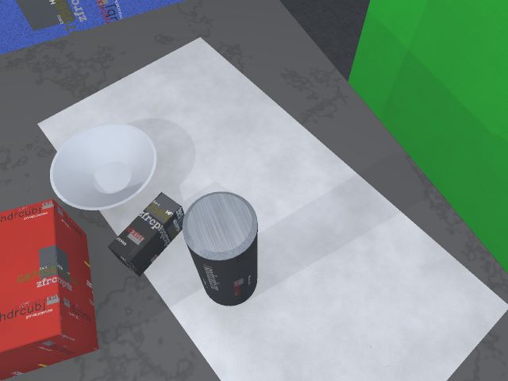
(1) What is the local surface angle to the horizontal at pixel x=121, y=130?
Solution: ~44 deg
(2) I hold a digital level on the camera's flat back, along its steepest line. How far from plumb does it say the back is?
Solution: ~60 deg
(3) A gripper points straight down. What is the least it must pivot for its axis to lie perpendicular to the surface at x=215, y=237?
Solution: ~0 deg
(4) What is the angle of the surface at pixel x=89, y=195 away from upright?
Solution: ~50 deg
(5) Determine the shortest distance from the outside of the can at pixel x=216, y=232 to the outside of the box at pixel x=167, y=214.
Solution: ~1.9 inches
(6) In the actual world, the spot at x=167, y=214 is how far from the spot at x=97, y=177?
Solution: ~4.8 inches
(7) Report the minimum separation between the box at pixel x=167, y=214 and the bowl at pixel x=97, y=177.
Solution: ~0.9 inches
